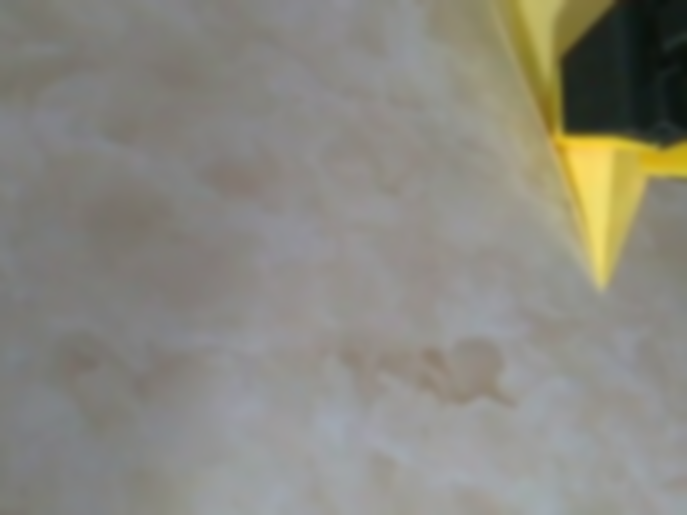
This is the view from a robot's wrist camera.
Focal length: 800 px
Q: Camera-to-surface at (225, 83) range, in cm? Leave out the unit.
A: 29.7
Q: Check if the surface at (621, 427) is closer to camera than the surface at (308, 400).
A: no
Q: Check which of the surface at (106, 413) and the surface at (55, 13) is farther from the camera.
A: surface at (55, 13)
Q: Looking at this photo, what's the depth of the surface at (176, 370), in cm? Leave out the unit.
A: 24.3
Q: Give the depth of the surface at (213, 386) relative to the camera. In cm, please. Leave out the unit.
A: 24.7
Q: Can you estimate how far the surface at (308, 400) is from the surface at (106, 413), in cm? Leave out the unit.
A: 6.9
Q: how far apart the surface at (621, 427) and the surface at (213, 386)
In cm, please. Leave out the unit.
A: 18.4
